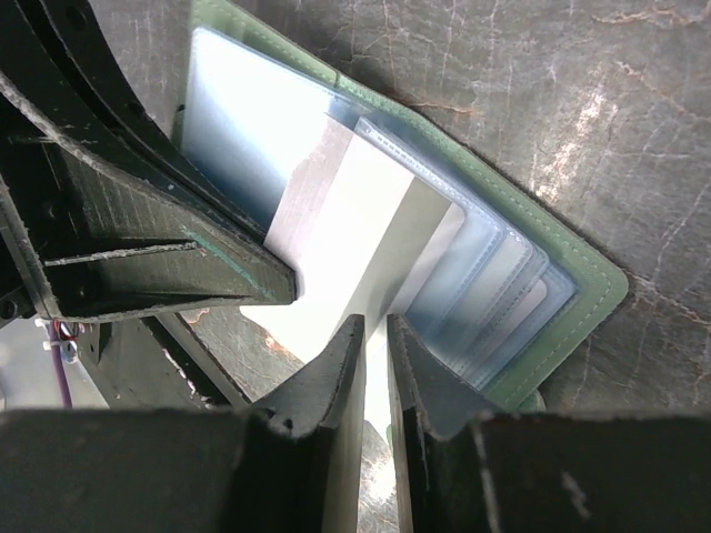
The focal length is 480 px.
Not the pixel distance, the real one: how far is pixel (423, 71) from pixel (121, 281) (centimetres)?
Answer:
12.4
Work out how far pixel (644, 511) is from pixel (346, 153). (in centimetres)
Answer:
12.2
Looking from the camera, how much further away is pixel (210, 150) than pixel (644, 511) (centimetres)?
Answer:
14.4
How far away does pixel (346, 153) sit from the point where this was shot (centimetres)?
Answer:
13.9
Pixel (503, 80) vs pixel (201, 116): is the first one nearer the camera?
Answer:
yes
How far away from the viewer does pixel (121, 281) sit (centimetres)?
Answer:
17.2
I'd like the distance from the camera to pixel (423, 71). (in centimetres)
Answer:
13.8
